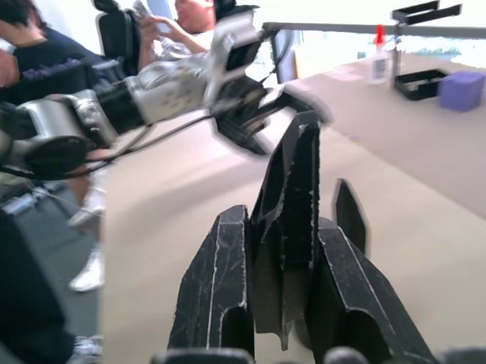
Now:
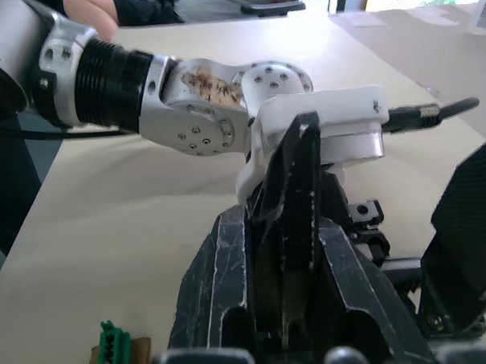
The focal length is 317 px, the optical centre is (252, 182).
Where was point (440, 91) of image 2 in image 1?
[358, 136]
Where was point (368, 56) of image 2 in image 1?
hidden
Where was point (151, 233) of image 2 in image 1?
hidden
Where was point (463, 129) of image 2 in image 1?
[375, 160]
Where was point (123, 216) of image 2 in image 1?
[165, 275]
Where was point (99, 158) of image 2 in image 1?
[132, 241]
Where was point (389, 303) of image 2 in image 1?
on the gripper
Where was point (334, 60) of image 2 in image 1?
[279, 127]
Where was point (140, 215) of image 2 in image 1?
[176, 272]
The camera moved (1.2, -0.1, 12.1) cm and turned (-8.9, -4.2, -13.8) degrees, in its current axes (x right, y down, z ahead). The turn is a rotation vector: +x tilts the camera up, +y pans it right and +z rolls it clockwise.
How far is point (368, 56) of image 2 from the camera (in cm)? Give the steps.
In image 1: hidden, so can't triangulate
Depth by eye ≈ 44.5 cm
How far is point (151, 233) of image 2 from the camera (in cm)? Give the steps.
In image 1: hidden, so can't triangulate
Depth by eye ≈ 21.7 cm
